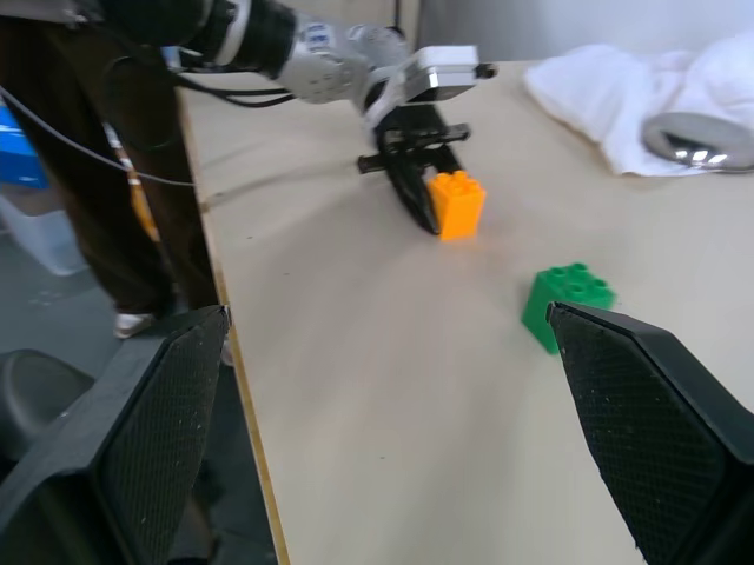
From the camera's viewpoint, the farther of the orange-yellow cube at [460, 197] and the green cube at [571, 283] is the orange-yellow cube.
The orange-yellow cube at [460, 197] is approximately 37mm in width.
